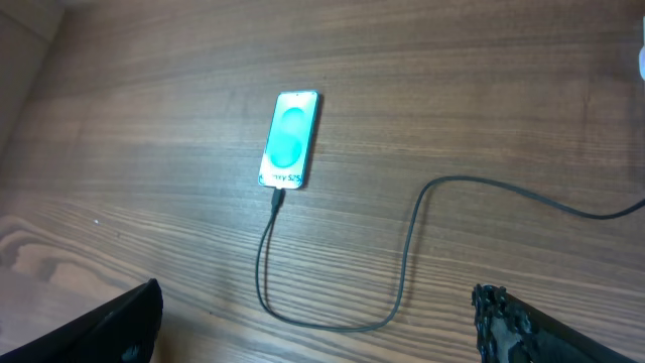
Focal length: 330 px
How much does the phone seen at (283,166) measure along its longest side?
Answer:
14.7 cm
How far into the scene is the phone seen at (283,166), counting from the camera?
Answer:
45.5 cm
